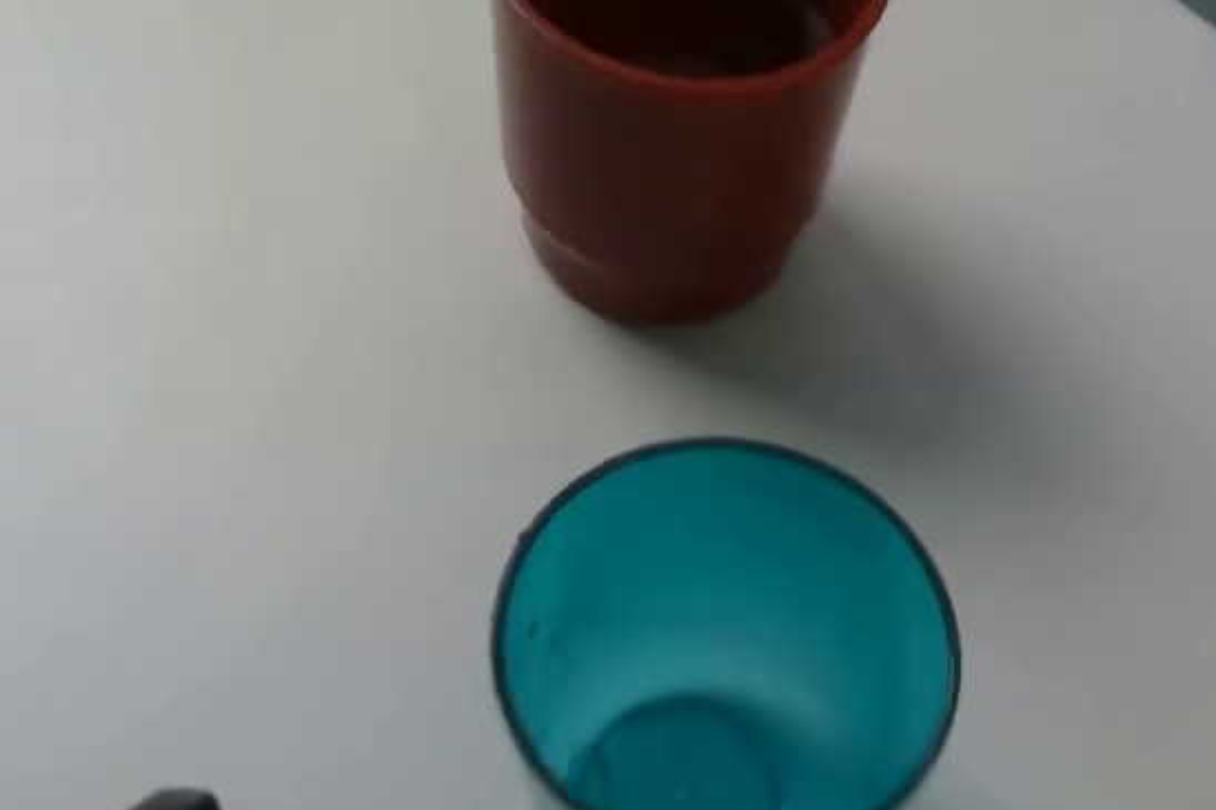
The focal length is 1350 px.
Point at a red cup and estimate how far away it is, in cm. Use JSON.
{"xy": [686, 114], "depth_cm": 25.8}
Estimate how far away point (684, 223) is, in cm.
28.9
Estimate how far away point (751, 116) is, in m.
0.263
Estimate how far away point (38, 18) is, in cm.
34.4
